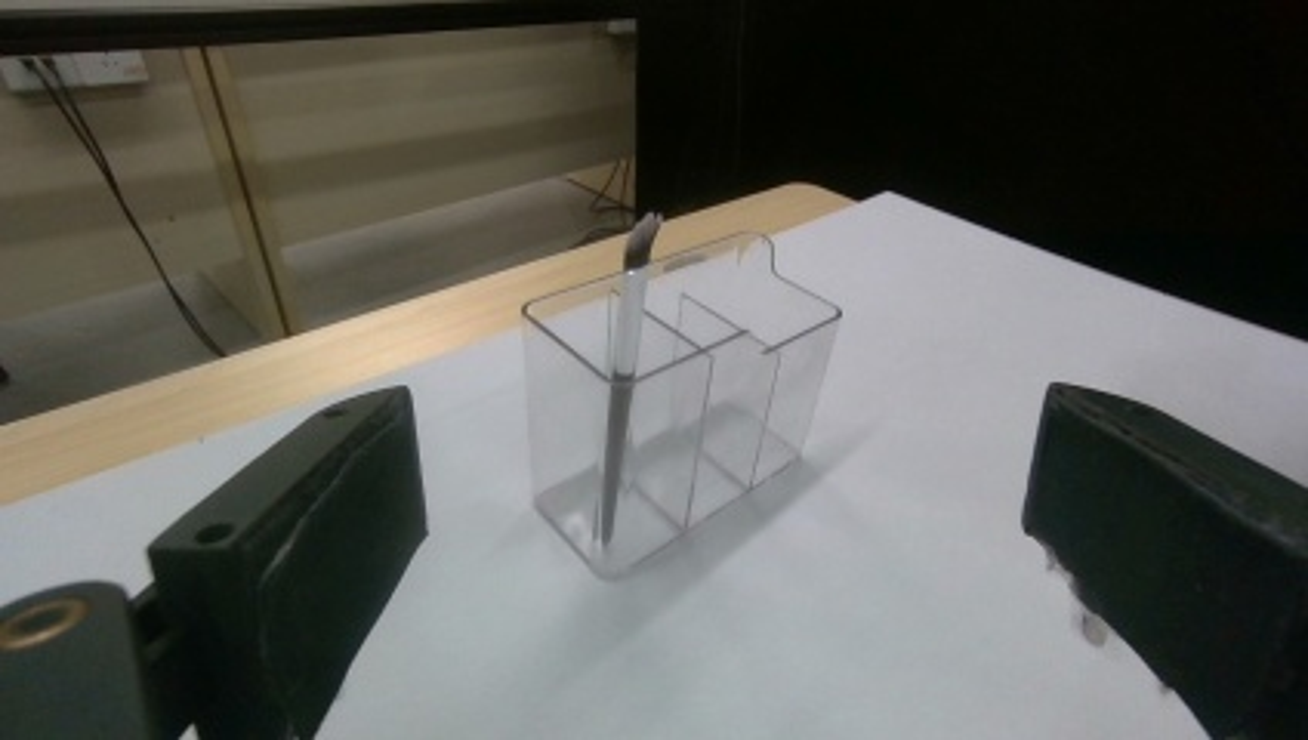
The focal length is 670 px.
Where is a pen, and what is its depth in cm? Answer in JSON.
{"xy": [643, 232], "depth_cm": 17.6}
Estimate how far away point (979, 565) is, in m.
0.291
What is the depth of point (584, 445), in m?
0.241
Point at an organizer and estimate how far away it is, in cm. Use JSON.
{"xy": [729, 405], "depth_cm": 25.9}
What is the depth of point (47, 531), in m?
0.267
